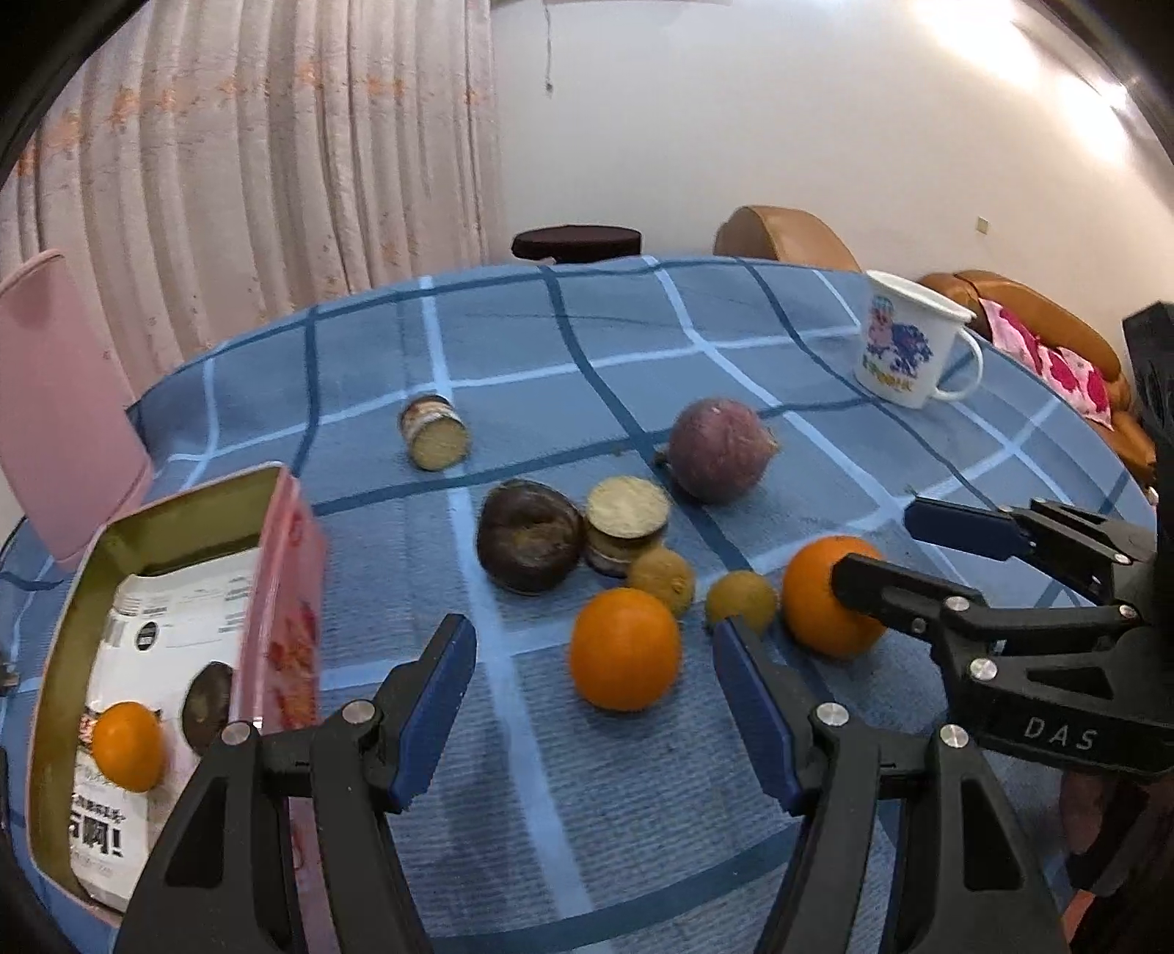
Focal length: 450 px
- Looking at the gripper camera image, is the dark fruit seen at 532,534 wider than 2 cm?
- Yes
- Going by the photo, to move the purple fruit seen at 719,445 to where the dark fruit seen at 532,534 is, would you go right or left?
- Left
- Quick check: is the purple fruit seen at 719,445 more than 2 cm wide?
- Yes
